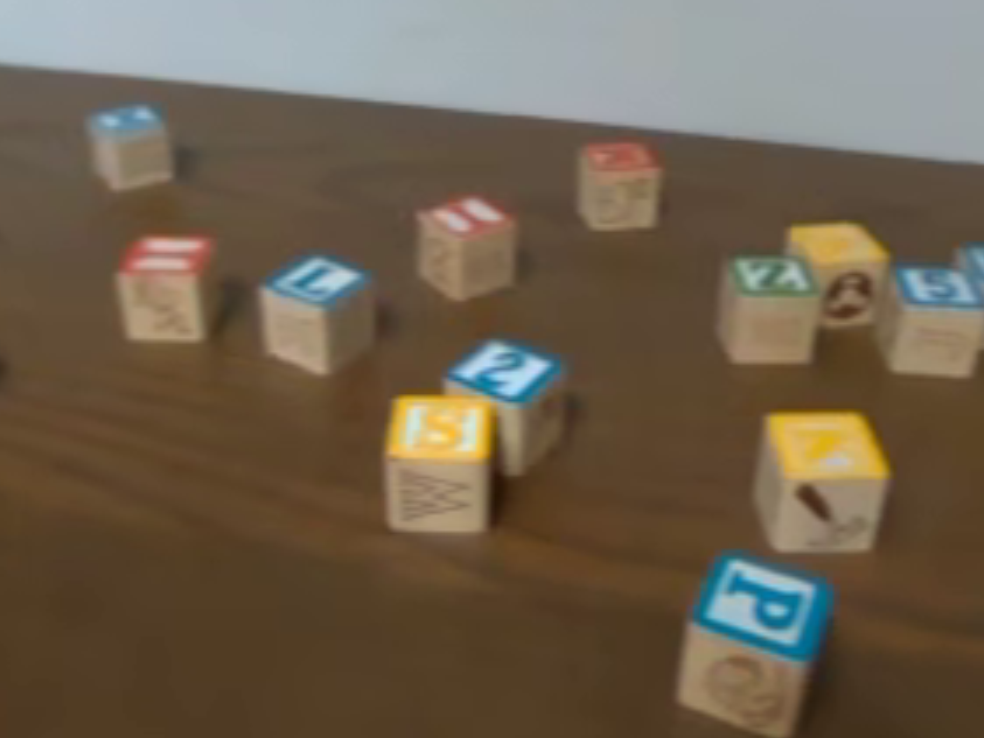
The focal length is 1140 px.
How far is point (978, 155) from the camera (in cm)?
57.8
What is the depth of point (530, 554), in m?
0.342
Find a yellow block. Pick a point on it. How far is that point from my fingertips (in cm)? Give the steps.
Where the fingertips would meet: at (498, 724), depth ≈ 9.5 cm
Yellow block: at (446, 428), depth ≈ 34.5 cm
Forward = object depth − fingertip depth = 34.5 − 9.5 = 25.0 cm
Right of the fingertips ≈ -1.6 cm
Down from the fingertips ≈ 0.2 cm
Distance = √(forward² + right² + down²) = √(25.0² + (-1.6)² + 0.2²) = 25.1 cm
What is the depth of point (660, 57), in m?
0.589
